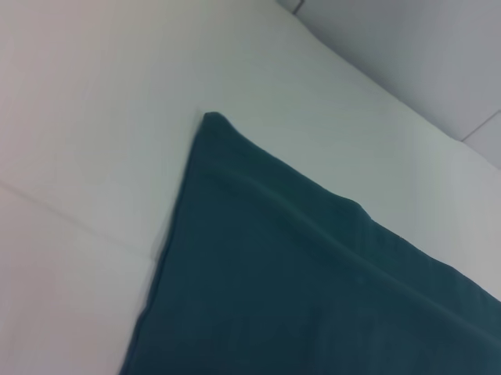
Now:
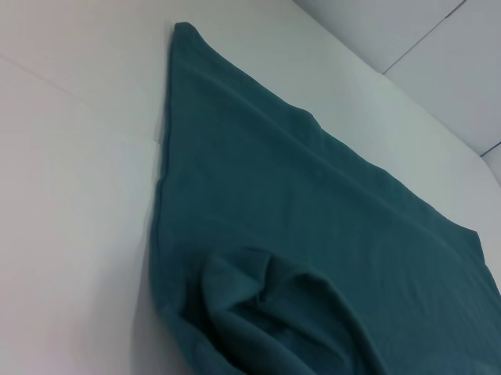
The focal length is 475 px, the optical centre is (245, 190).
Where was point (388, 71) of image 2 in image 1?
[468, 138]
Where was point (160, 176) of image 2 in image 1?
[145, 306]
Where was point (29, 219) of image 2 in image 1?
out of view
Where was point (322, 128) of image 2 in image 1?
[372, 219]
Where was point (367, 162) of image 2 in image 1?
[429, 257]
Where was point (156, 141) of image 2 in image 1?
[152, 259]
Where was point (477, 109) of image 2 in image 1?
out of view
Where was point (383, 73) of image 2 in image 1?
[462, 140]
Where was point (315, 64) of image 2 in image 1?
[375, 139]
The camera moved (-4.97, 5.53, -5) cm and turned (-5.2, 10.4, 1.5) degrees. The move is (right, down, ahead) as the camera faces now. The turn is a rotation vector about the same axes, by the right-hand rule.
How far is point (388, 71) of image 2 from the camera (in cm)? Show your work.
Same point in image 1: (468, 138)
Lens distortion: small
Corrected for the turn = (468, 138) rotated by (5.2, -10.4, -1.5) degrees = (370, 94)
Disparity in y = 94 − 71 = 23 px
Pixels from centre = 94 − 190 = -96 px
Depth = (focal length × move down − pixels from centre × move ahead) ÷ disparity = (475 × 5.53 − (-96) × (-5)) ÷ 23 = (2626.75 − 480) ÷ 23 = 2146.75 ÷ 23 = 93.3 cm
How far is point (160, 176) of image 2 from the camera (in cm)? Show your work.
Same point in image 1: (145, 306)
Lens distortion: small
Corrected for the turn = (145, 306) rotated by (5.2, -10.4, -1.5) degrees = (56, 270)
Disparity in x = 56 − 160 = -104 px
Pixels from centre = 56 − 245 = -189 px
Depth = (focal length × move right − pixels from centre × move ahead) ÷ disparity = (475 × (-4.97) − (-189) × (-5)) ÷ (-104) = (-2360.75 − 945) ÷ (-104) = -3305.75 ÷ (-104) = 31.8 cm
